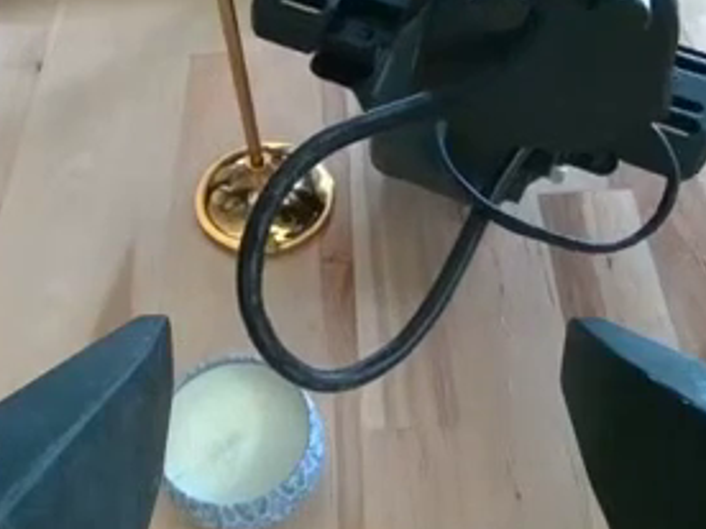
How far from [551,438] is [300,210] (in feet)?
0.49

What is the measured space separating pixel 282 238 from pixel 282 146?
0.05 m

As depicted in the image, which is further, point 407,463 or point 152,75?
point 152,75

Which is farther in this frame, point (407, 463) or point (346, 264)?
point (346, 264)

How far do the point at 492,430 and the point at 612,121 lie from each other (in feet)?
0.52

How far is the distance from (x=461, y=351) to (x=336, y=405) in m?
0.06

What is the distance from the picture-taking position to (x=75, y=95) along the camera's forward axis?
1.466 ft

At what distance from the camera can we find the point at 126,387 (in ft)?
0.27

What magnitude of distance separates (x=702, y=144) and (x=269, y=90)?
0.23 metres

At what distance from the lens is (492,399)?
33.9 centimetres

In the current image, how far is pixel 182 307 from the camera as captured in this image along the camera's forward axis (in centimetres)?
36.8

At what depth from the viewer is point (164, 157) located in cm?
41.9

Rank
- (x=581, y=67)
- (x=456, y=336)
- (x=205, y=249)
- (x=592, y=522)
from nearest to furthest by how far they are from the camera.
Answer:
(x=581, y=67), (x=592, y=522), (x=456, y=336), (x=205, y=249)

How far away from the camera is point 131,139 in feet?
1.40

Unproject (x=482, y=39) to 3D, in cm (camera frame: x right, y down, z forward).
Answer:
(3.1, -5.5, 19.9)

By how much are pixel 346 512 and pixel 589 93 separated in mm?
185

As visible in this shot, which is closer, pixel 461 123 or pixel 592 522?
pixel 461 123

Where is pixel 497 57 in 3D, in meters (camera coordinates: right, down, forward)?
(0.035, -0.051, 0.203)

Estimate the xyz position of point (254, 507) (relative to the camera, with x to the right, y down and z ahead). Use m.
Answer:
(-0.034, 0.083, 0.290)

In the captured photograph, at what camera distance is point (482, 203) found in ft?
0.88

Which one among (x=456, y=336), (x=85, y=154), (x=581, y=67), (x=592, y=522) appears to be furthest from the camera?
(x=85, y=154)

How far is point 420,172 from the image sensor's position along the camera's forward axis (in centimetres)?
27.7

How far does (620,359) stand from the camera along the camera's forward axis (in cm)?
9.3
